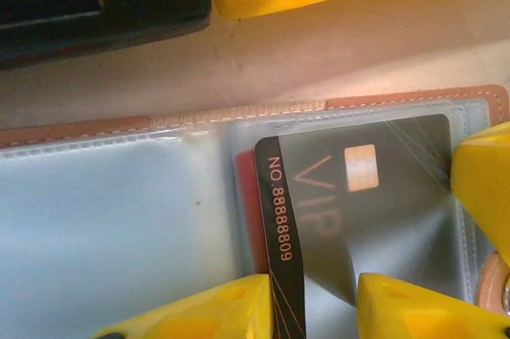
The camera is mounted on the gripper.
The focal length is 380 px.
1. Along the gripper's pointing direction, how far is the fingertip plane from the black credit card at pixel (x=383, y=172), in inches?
0.6 inches
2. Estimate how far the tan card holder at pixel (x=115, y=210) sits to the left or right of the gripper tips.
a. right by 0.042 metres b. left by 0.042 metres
b.
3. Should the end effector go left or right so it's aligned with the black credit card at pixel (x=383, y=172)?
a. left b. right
b.
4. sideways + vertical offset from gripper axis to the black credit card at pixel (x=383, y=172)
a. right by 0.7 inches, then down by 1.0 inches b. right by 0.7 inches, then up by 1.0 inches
b.
